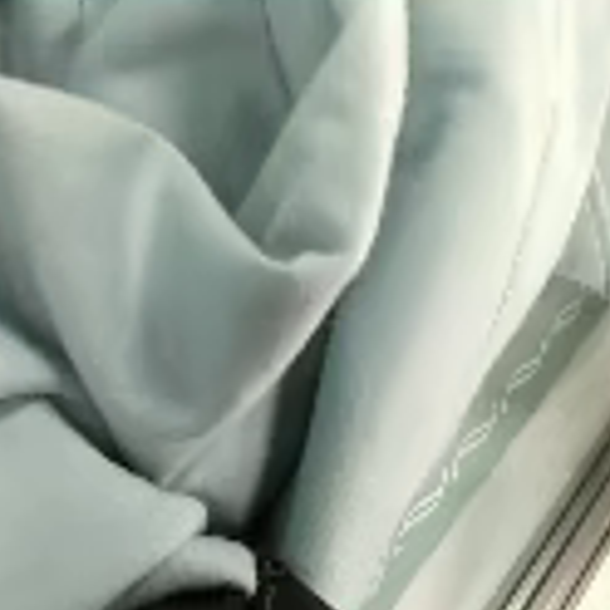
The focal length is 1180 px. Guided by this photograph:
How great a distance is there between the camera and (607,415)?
0.464 meters

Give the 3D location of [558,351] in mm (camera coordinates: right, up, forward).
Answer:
(90, -17, 424)

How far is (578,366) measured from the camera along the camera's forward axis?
1.436 feet

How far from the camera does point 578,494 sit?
45.0 centimetres

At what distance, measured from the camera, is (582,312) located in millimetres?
435

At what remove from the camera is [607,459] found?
0.466 meters

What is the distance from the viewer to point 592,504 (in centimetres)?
45.6

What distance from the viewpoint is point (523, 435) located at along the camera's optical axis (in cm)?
41.0

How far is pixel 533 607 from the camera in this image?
1.376 ft

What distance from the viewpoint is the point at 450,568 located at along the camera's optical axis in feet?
1.246
